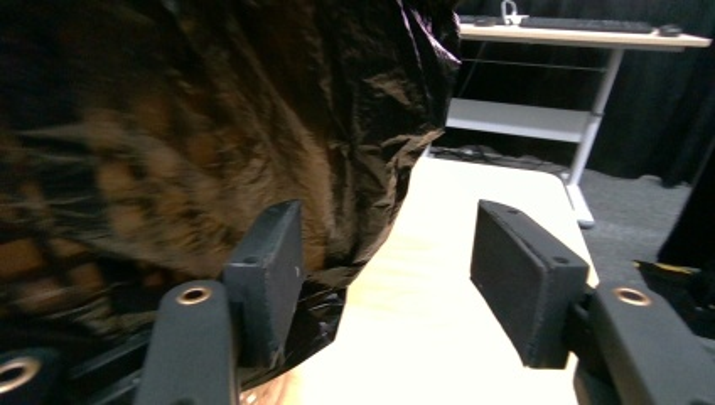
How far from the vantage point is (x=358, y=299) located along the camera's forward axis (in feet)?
1.056

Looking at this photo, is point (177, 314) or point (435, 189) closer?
point (177, 314)

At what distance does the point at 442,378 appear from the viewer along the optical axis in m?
0.258

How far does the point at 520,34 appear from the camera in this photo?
4.253 ft

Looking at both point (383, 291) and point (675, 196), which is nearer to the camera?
point (383, 291)

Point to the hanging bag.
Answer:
(209, 127)

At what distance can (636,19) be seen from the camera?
146.5 cm

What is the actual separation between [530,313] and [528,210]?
0.413 m

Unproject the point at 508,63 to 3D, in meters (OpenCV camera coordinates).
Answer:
(0.709, -0.649, 1.707)

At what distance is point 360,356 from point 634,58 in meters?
1.962

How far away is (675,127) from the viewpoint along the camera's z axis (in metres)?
1.705

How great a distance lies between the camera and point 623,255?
135.0 centimetres

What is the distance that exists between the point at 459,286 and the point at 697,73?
1.958m

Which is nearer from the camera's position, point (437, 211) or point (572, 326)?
point (572, 326)

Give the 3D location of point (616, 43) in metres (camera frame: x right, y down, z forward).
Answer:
(0.874, -0.536, 1.224)

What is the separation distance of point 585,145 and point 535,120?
250mm

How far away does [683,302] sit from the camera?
3.694 feet

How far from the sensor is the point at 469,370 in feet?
0.864
